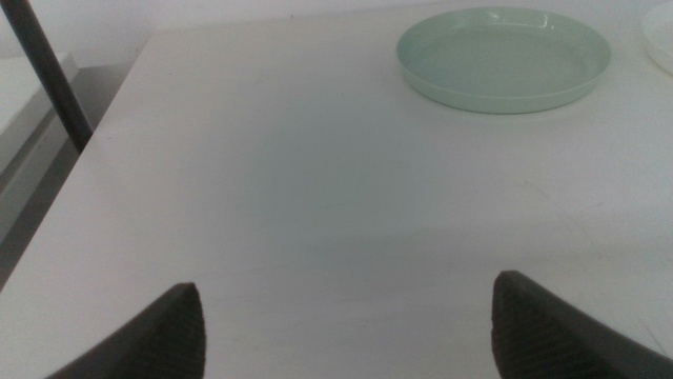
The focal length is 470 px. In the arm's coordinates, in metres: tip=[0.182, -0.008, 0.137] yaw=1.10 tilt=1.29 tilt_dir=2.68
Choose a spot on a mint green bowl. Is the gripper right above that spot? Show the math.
Mint green bowl: pixel (505, 60)
Where the gripper would land: below the picture
Gap right in the picture ≈ 0.153 m
Gap up in the picture ≈ 0.350 m
Picture right, in the arm's axes = (cos(yaw), sin(yaw)) = (cos(1.10), sin(1.10)) = (0.454, 0.891)
Picture up, in the arm's axes = (-sin(yaw), cos(yaw)) = (-0.891, 0.454)
Move = gap right * picture right + gap up * picture up = 0.153 * (0.454, 0.891) + 0.350 * (-0.891, 0.454) = (-0.242, 0.295) m
New position = tip + move = (0.182, -0.008) + (-0.242, 0.295) = (-0.060, 0.287) m
Length of the move = sqrt((-0.242)^2 + 0.295^2) = 0.382 m
Lined up (within 0.02 m)? 0.382 >= 0.02, so no
